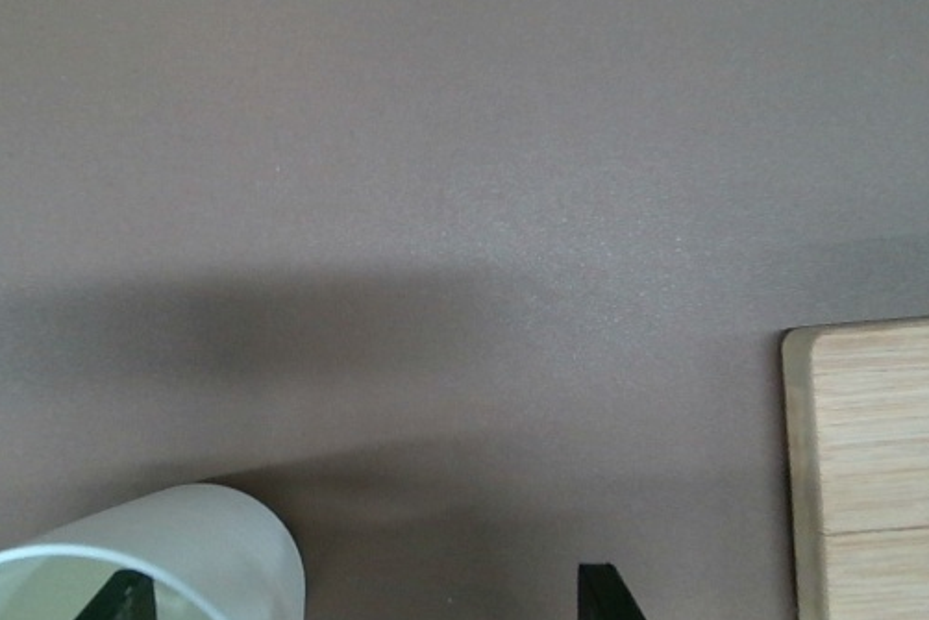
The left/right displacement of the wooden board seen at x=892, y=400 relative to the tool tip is 13.2cm to the right.
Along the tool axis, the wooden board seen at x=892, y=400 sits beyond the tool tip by 1.8cm.
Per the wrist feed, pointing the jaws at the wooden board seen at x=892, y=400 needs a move up.
